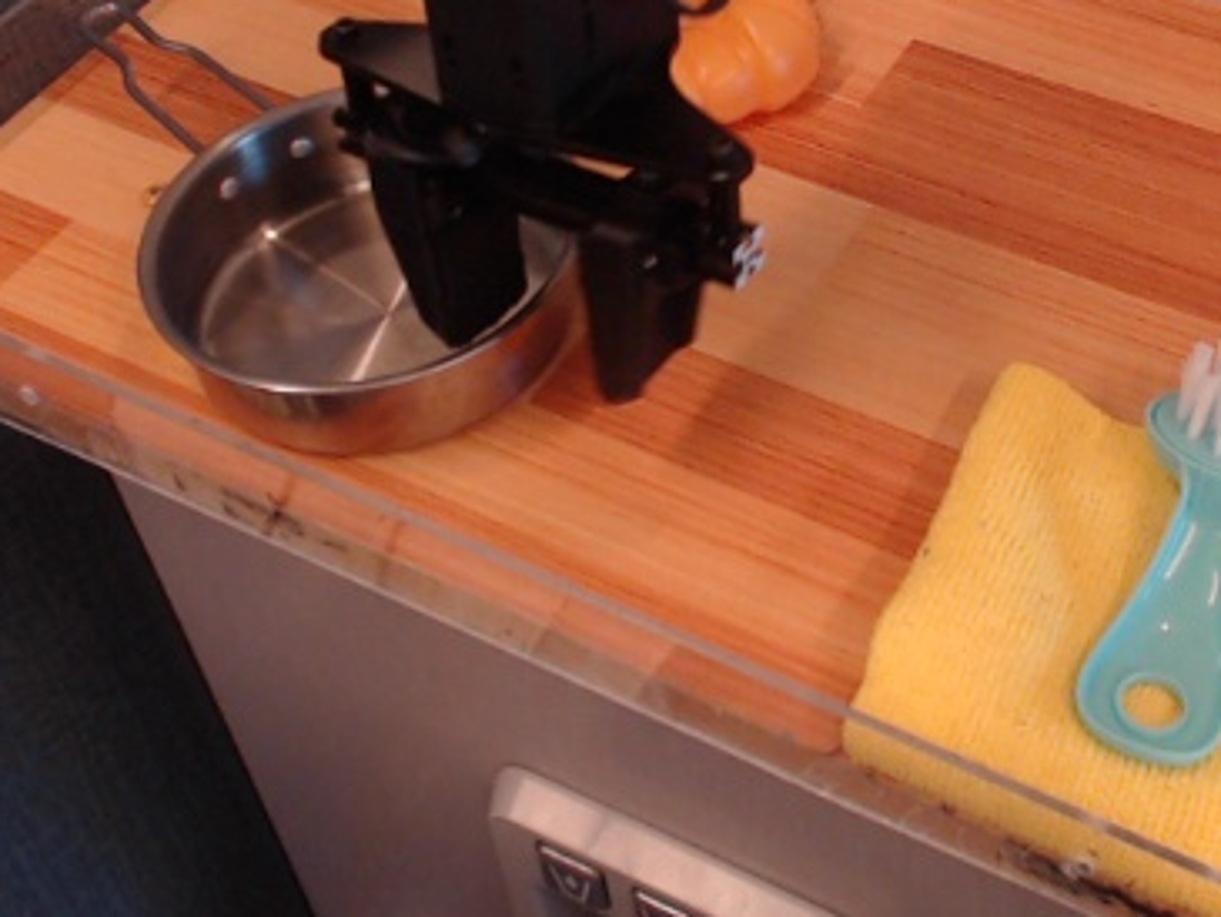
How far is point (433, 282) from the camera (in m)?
0.432
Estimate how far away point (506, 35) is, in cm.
37.8
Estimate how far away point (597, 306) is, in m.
0.405
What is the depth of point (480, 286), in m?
0.445
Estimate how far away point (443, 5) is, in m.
0.383
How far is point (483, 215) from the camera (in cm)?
43.8
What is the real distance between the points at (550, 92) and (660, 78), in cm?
2.7
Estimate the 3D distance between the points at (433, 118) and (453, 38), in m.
0.036
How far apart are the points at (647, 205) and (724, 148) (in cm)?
2.1
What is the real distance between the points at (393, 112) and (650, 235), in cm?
6.7
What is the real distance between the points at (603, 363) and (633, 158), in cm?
5.3
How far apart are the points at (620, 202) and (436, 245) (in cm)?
5.3
